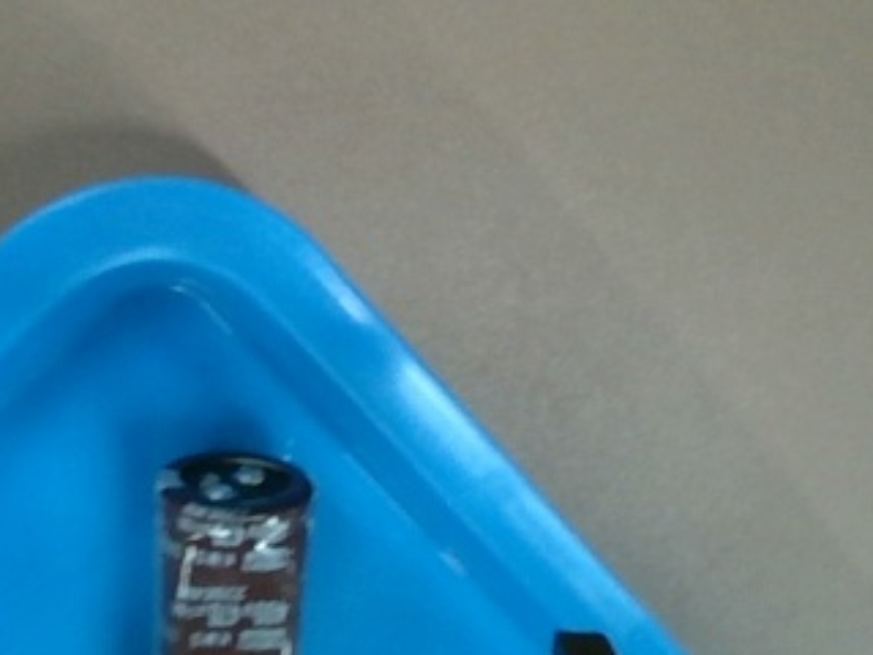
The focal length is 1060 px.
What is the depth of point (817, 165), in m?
0.22
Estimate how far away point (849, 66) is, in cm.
21.6
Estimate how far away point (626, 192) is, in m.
0.21
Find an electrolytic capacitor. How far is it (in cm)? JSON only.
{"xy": [233, 511], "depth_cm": 18.7}
